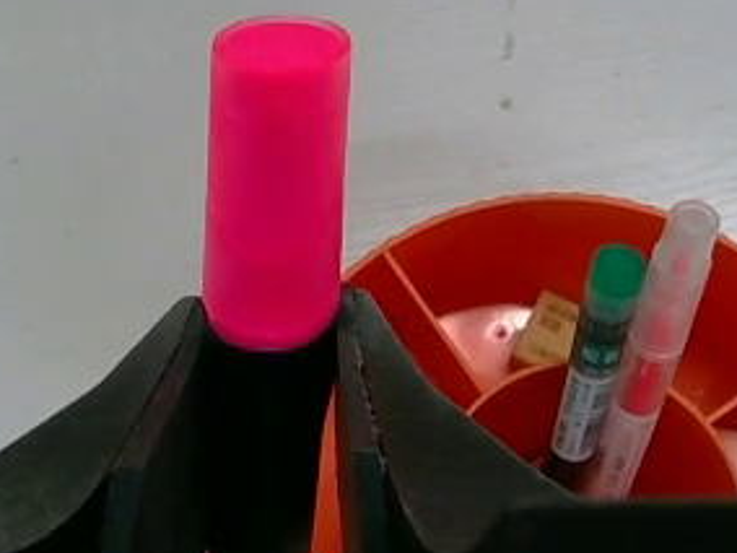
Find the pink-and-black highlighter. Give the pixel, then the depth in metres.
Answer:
[276,180], 0.113 metres

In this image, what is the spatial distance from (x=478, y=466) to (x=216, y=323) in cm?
4.7

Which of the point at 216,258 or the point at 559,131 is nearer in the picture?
the point at 216,258

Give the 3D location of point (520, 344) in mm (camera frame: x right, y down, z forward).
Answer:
(43, 19, 299)

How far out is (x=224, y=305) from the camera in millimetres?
120

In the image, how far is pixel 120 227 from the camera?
13.80 inches

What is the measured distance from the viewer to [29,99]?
0.363 metres

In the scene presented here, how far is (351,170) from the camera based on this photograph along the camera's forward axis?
1.152ft

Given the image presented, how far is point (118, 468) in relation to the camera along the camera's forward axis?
85 millimetres

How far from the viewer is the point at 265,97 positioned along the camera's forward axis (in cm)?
10.8

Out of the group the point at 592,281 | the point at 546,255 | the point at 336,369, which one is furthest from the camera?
the point at 546,255

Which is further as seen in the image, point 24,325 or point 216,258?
point 24,325

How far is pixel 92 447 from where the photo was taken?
3.55 inches

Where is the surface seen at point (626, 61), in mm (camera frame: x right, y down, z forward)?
(89, -75, 355)

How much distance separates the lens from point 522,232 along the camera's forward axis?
0.869ft

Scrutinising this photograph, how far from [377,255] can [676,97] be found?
15.7 centimetres

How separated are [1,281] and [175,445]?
280 millimetres

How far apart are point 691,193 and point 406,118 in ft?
0.322
